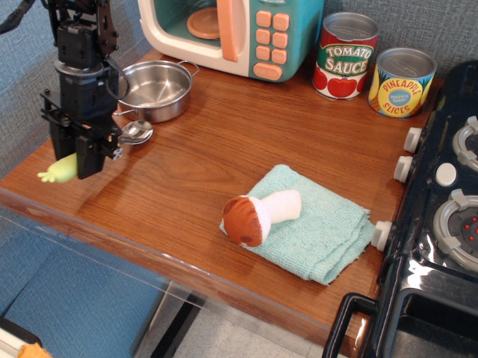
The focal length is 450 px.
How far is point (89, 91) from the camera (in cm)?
40.8
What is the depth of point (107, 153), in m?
0.42
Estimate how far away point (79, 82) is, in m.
0.40
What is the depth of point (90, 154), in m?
0.43
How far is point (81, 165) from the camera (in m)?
0.43
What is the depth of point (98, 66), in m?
0.41
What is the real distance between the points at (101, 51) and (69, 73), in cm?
3.3
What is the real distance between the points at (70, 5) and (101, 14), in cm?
3.0
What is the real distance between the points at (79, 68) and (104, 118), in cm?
5.2
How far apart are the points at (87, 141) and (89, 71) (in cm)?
6.3
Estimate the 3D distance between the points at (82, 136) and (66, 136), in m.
0.04
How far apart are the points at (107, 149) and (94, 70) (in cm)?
7.1
